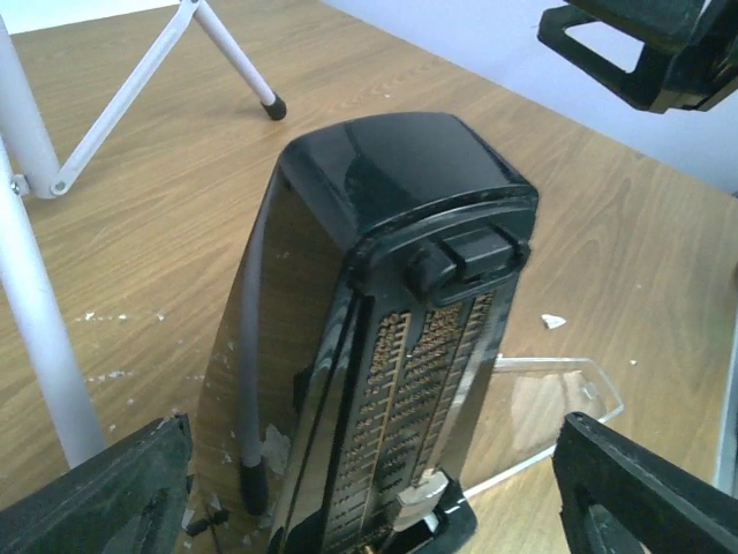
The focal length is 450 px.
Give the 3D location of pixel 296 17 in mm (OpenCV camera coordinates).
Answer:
(-96, -360, 612)

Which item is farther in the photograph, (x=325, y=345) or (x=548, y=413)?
(x=548, y=413)

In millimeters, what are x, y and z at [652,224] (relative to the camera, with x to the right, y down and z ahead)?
(275, -55, 433)

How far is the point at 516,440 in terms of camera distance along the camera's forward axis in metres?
0.259

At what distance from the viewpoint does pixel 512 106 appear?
0.549 meters

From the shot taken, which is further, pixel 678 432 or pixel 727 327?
pixel 727 327

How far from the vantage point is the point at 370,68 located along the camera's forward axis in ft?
1.802

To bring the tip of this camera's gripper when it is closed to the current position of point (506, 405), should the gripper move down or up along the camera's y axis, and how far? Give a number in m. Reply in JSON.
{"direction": "down", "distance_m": 0.041}

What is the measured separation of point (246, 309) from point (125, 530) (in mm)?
44

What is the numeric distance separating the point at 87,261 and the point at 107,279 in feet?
0.072

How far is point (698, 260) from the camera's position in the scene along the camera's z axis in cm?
40.8

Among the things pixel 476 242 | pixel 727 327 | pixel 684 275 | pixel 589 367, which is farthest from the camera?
pixel 684 275

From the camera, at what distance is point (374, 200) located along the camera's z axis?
0.208 ft

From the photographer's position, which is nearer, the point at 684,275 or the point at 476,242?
the point at 476,242

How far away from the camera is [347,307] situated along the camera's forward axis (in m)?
0.067

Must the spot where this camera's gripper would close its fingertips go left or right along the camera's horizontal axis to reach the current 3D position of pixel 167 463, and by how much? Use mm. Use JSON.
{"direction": "left", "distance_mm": 38}

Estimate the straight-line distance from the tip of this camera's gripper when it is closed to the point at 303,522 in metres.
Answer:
0.030

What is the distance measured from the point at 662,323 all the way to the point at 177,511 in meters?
0.368

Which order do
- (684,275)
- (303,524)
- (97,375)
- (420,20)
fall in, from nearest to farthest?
(303,524), (97,375), (684,275), (420,20)

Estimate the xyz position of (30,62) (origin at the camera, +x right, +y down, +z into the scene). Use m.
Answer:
(-0.320, -0.208, 0.426)

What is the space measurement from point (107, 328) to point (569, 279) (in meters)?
0.327

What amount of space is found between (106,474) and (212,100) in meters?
0.436

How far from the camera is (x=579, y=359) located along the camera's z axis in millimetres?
306

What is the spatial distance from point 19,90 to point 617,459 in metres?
0.294

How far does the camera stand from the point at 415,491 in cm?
11.8

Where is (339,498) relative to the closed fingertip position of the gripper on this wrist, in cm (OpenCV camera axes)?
(-0.7, 1.6, 0.9)

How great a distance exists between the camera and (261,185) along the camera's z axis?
0.368 metres
